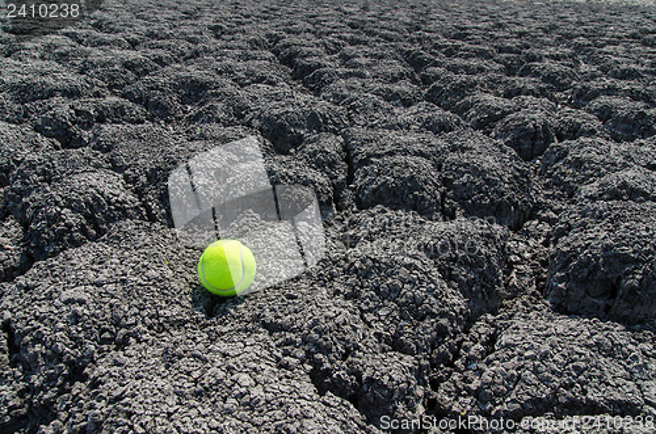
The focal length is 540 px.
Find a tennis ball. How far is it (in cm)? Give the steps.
Pixel: (226, 268)
Endpoints: (201, 281), (252, 253)
Size in the image = sqrt((252 - 201)**2 + (281 - 253)**2) = 58 px
Actual size ~ 6.7 cm
Depth = focal length * actual size / size in the image = 540 * 6.7 / 58 = 62.4 cm
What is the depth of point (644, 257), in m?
0.65
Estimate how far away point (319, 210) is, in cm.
76.9
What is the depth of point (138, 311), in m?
0.59
